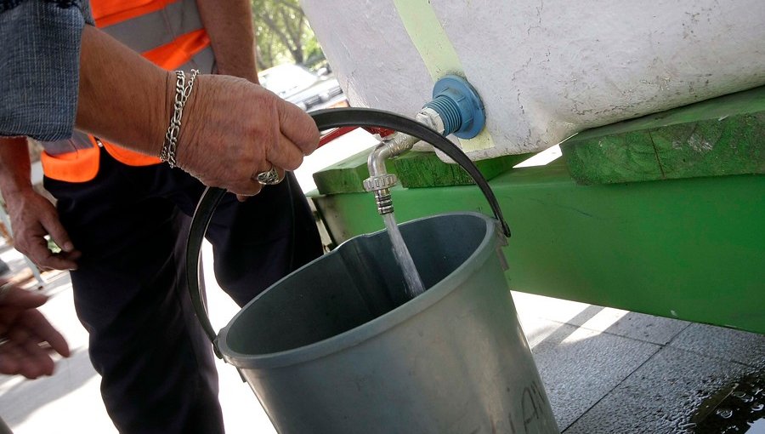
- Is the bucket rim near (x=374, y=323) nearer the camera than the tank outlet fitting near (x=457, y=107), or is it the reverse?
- The bucket rim.
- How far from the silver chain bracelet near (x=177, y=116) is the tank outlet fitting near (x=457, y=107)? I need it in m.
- 0.33 metres.
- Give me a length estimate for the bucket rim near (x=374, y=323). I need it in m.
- 0.25 metres.
